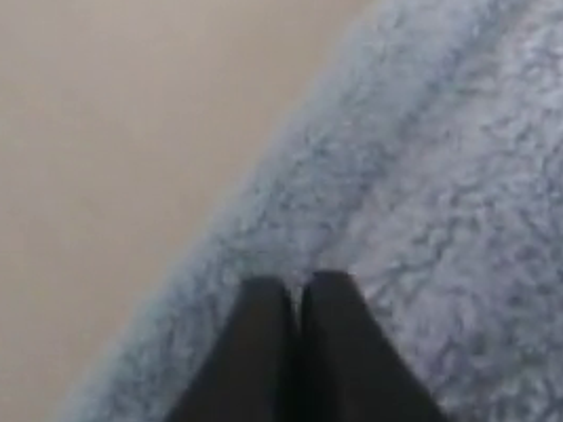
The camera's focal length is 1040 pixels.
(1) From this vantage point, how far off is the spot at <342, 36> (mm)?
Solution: 134
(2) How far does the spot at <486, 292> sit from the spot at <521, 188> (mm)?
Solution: 12
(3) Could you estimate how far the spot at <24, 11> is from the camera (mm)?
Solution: 156
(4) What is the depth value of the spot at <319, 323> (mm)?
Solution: 105
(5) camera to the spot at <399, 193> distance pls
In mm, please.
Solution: 124
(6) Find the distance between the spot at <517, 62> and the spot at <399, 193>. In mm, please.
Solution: 21
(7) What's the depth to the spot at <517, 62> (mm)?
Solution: 122
